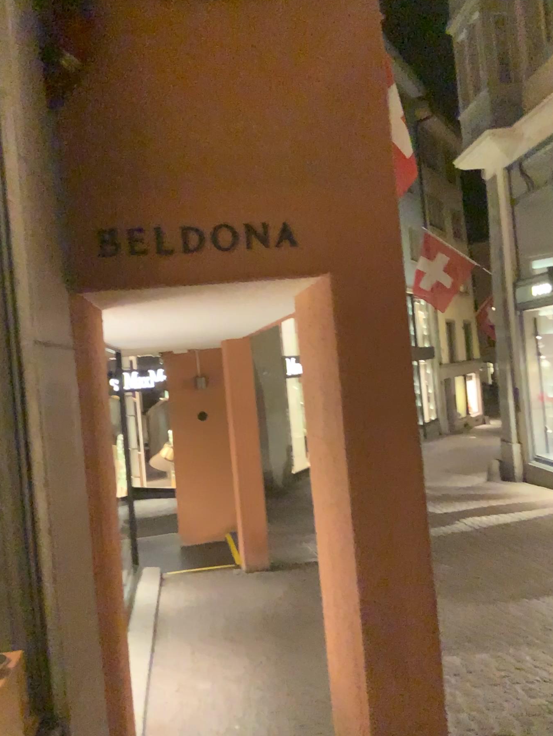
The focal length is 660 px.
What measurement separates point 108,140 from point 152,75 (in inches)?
11.1

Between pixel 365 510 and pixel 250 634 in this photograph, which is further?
pixel 250 634

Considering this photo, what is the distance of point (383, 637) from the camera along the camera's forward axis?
95.5 inches

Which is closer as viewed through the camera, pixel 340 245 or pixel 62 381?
pixel 62 381

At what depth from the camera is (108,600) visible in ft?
7.73

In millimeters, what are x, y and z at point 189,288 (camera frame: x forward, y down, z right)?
(2436, -295, -324)

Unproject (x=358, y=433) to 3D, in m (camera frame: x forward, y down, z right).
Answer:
(2.43, 0.24, 0.30)

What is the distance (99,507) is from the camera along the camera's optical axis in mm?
2341

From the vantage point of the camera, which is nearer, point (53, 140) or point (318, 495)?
point (53, 140)

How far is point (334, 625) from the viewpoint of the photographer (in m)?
2.97

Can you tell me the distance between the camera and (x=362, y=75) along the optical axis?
8.00 ft

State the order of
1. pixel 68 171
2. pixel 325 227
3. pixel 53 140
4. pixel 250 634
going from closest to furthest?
pixel 53 140
pixel 68 171
pixel 325 227
pixel 250 634

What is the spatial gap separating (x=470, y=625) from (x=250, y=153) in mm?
3924

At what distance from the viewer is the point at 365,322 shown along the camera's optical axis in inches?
95.6

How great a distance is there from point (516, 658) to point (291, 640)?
4.99 feet

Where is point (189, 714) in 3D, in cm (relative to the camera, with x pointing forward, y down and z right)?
(367, 192, -48)

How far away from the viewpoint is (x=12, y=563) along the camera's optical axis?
1.75 meters

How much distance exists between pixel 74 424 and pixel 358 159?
4.58 feet

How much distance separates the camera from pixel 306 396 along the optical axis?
9.30ft

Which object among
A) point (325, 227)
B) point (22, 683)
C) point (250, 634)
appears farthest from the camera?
point (250, 634)

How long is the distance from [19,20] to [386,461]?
1.84m

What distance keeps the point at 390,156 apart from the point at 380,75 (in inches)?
12.2

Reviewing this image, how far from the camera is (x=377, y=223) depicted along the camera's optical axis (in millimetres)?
2430
